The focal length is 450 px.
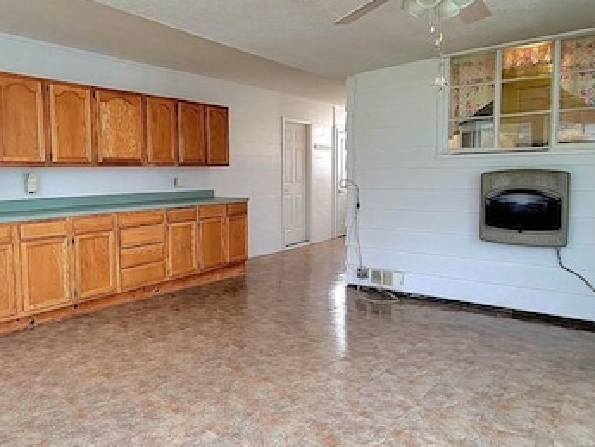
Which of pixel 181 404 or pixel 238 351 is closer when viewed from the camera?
pixel 181 404

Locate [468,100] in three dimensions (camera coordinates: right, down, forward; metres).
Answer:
(1.59, -1.18, 4.59)

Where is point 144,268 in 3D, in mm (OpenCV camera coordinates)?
(-1598, 460, 4524)

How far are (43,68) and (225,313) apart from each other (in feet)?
9.65

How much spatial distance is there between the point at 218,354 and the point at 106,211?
6.21 ft

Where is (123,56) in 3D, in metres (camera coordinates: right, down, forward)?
(-1.89, -1.81, 4.62)

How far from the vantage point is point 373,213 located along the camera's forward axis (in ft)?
17.2

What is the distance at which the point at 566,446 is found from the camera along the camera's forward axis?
2408 millimetres

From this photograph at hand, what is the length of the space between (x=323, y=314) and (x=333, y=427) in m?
1.86

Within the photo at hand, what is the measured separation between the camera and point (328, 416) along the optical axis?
2508 mm

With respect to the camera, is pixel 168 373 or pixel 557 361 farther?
pixel 557 361

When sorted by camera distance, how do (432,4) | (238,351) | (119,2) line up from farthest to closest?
(238,351)
(119,2)
(432,4)

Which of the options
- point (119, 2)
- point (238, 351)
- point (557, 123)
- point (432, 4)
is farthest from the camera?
point (557, 123)

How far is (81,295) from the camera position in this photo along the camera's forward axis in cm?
395

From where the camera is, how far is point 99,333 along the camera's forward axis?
356cm

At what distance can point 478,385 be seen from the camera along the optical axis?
3000 mm

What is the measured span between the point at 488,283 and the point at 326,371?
2292 millimetres

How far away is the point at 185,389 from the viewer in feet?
8.92

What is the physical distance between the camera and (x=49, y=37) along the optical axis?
12.7 feet

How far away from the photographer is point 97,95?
4.22 meters

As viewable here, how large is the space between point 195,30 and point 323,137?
5352 mm

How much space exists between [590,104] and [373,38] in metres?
1.86

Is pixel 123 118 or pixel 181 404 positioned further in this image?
pixel 123 118
